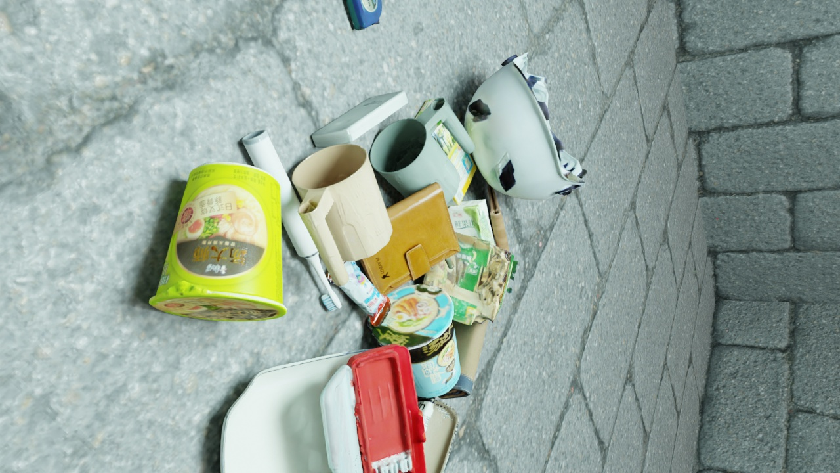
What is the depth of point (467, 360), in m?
0.838
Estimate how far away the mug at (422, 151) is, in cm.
78.9
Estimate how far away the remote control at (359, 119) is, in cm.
71.8
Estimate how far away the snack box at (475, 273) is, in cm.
85.5
